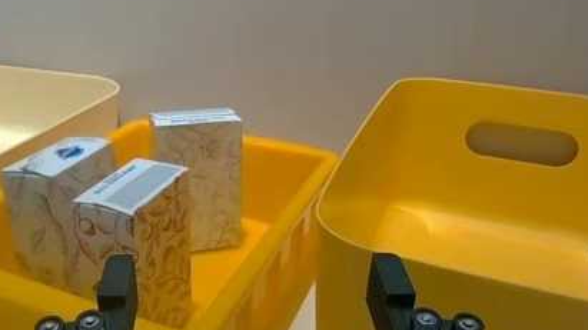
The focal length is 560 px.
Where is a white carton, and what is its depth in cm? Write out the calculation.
Pixel: (196, 139)
Edges: (195, 110), (202, 248)
Apparent size = √((202 − 195)² + (248 − 110)²) = 138 px
True size ≈ 10.2 cm
Distance from the camera = focal length × true size ÷ apparent size = 560 × 10.2 ÷ 138 = 41.4 cm
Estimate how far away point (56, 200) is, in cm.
29.9
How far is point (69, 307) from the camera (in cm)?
24.6
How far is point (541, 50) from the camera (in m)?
0.421
